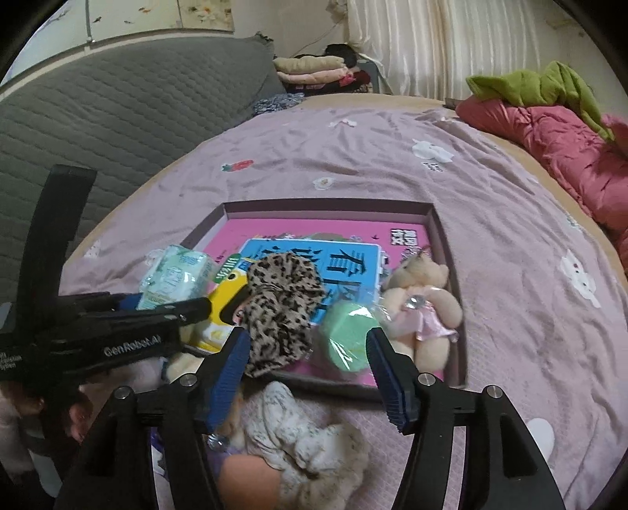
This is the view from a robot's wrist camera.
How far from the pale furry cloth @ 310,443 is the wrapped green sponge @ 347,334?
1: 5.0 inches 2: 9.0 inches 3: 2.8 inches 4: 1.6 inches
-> 3
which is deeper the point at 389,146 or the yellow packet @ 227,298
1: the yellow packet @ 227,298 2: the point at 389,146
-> 2
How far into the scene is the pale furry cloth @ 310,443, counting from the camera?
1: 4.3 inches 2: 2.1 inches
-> 1
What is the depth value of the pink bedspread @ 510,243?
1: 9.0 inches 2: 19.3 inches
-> 1
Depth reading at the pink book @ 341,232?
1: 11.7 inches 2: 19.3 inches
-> 1
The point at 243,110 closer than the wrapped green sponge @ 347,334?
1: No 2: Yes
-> 1
